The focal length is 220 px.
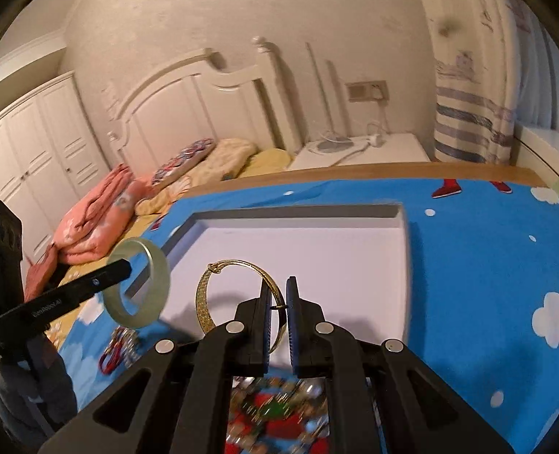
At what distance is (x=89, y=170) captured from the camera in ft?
5.12

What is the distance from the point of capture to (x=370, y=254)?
0.21m

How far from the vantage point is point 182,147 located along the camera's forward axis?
1260mm

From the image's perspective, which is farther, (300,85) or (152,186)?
(152,186)

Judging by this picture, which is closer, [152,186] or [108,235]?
[108,235]

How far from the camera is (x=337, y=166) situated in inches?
15.24

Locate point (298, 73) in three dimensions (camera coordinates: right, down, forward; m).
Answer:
(0.087, -0.680, 0.824)

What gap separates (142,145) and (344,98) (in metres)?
1.40

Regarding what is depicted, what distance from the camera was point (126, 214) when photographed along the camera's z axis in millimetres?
978

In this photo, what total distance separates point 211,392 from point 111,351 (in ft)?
0.87

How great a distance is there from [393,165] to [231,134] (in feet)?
3.17

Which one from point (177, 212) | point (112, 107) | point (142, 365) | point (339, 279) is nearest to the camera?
point (142, 365)

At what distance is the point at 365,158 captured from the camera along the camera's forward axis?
0.71 metres

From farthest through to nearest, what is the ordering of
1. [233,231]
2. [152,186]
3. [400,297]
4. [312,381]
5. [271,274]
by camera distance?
[152,186]
[233,231]
[271,274]
[400,297]
[312,381]

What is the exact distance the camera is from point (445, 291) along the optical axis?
0.15 m

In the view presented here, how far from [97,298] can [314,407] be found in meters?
0.37

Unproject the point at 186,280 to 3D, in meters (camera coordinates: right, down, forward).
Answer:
(-0.116, 0.067, 0.259)

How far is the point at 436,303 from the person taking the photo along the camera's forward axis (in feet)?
0.47

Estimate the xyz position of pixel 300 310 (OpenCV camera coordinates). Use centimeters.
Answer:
(0.9, 3.5, 8.9)

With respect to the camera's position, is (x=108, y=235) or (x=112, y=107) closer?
(x=108, y=235)

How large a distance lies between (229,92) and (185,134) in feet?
1.40

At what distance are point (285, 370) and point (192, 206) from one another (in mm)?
370

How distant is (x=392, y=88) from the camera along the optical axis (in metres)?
0.72
